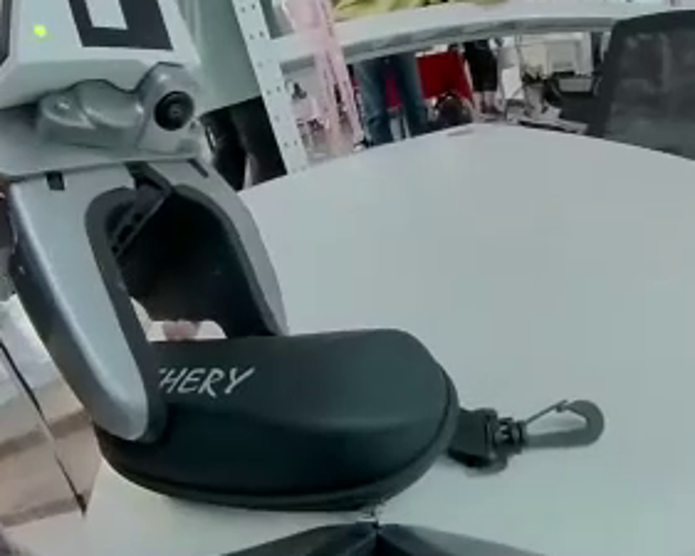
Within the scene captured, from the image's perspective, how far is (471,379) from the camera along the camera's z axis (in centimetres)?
17.5

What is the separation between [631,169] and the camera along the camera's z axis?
36.6 cm

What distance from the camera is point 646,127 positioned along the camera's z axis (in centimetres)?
63.5

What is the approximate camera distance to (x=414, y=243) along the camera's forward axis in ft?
1.093

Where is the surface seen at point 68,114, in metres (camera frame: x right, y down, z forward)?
(-0.101, -0.062, 0.118)

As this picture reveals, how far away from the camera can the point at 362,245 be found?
0.360m

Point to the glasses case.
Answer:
(293,404)

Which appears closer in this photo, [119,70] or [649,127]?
[119,70]

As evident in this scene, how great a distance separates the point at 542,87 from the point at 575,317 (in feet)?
4.554

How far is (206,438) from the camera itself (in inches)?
4.26

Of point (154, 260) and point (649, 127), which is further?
point (649, 127)

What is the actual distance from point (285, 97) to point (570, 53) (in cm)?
379.6

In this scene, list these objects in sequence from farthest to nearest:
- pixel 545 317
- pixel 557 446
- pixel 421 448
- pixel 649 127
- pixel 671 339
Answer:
1. pixel 649 127
2. pixel 545 317
3. pixel 671 339
4. pixel 557 446
5. pixel 421 448

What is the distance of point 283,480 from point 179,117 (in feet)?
0.501

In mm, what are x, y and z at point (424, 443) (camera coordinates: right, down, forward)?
(23, 49, 102)

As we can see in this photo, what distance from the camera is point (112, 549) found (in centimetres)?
13.1

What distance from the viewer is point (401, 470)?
0.099 metres

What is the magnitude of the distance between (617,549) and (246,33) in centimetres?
93.9
